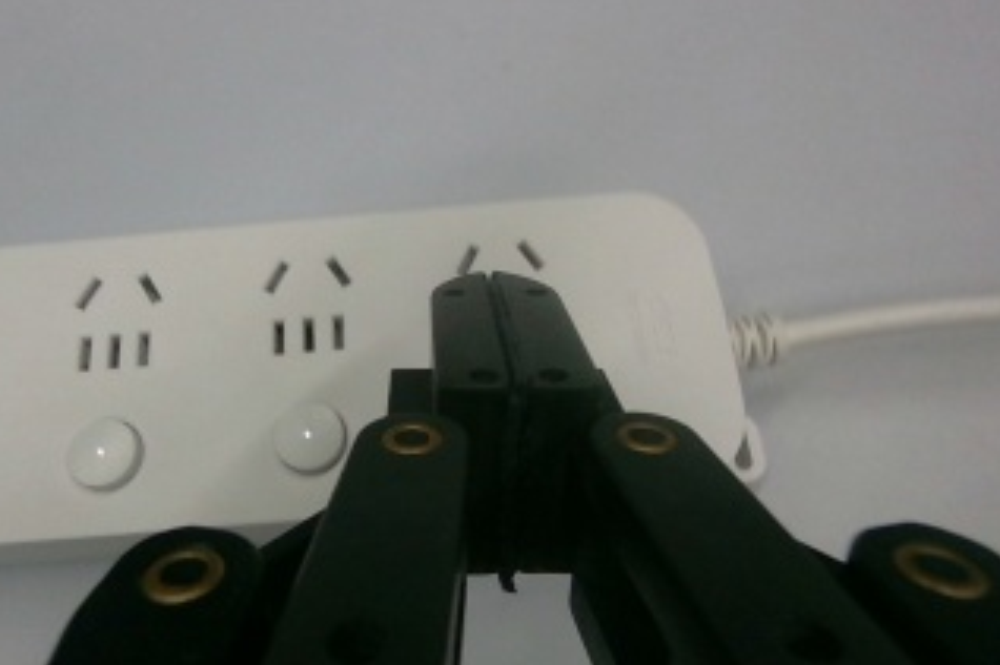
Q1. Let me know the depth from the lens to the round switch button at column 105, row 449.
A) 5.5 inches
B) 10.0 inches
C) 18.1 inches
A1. A) 5.5 inches

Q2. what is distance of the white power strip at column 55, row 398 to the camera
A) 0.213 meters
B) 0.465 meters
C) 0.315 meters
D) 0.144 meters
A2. D) 0.144 meters

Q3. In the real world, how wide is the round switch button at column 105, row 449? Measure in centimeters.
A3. 1.5 centimeters

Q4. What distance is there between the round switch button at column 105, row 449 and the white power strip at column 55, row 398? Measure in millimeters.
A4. 18 millimeters

